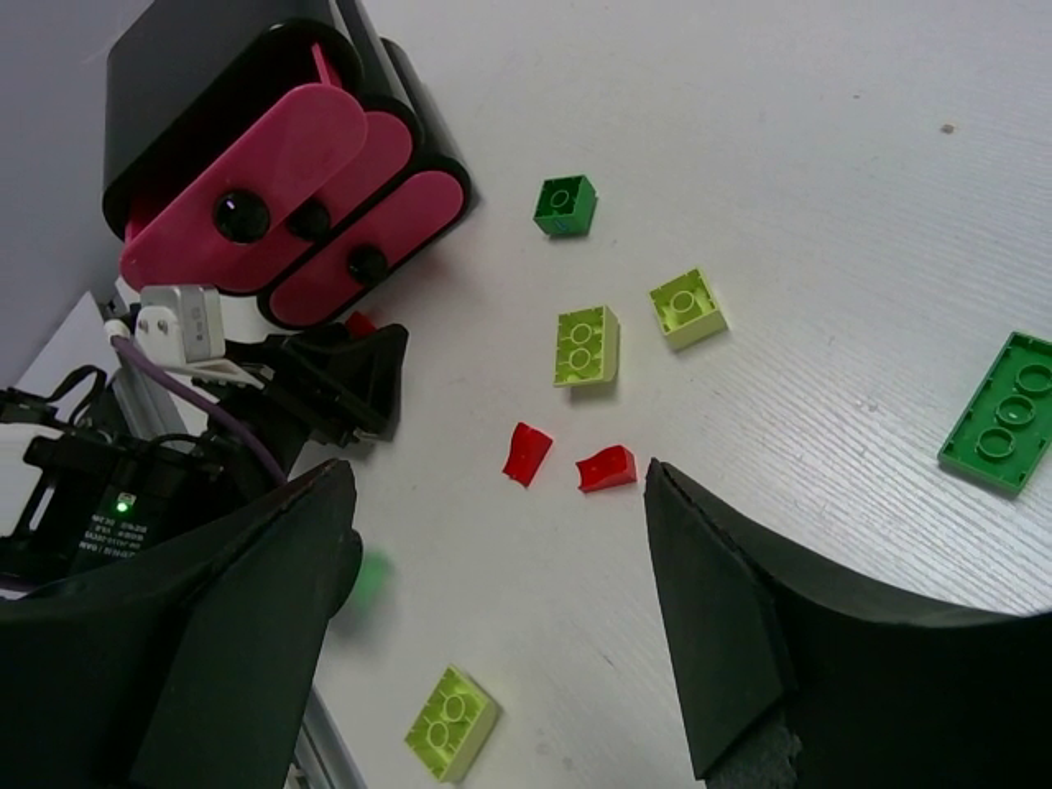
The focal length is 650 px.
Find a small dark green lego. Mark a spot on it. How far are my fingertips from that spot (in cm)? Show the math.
Where the fingertips would meet: pixel (499, 476), depth ~ 14.9 cm
Small dark green lego: pixel (567, 198), depth ~ 42.1 cm
Ahead = object depth - fingertip depth = 42.1 - 14.9 = 27.2 cm
Right of the fingertips ~ 3.3 cm
Down from the fingertips ~ -15.1 cm
Distance = sqrt(ahead**2 + right**2 + down**2) = sqrt(27.2**2 + 3.3**2 + (-15.1)**2) = 31.3 cm
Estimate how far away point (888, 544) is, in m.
0.280
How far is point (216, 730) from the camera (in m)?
0.084
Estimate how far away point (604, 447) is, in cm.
36.7
